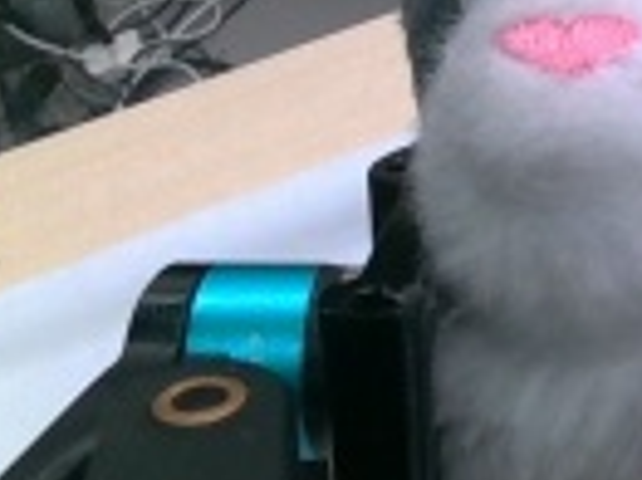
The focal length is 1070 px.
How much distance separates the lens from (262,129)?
390 millimetres

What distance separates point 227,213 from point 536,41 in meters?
0.281

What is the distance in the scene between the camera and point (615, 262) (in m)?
0.064

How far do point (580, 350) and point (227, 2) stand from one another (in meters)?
1.496

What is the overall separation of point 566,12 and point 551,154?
0.012m

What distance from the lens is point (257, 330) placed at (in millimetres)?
85

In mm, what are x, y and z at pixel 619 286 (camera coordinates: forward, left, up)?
(64, -18, -3)

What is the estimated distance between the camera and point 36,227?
0.384m

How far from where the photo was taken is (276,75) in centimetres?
40.8

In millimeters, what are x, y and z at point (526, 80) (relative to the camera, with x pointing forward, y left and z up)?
(66, -13, 10)

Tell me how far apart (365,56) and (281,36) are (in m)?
1.080

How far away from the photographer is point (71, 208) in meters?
0.387

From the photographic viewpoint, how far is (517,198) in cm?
6.6

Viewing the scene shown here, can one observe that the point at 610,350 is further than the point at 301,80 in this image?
No

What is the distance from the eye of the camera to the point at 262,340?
3.31 inches

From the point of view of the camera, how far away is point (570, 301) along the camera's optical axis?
6.6cm

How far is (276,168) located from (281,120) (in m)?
0.025

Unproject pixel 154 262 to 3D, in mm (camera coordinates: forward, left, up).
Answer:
(338, 47, -6)
